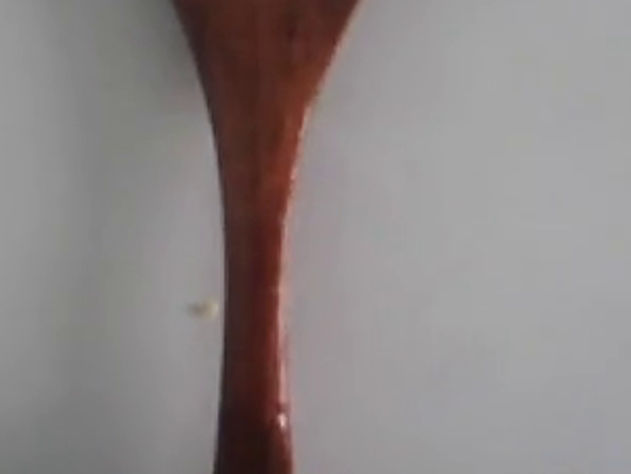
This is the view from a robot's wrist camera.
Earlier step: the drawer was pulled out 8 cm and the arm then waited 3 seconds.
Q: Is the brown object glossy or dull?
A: Glossy
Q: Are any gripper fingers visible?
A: No, none in view
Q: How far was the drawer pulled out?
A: The drawer was pulled out 8 cm.
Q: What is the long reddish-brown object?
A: It looks like a wooden spoon, only partly in view.
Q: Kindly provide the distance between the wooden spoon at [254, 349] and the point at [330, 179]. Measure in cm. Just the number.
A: 2.6
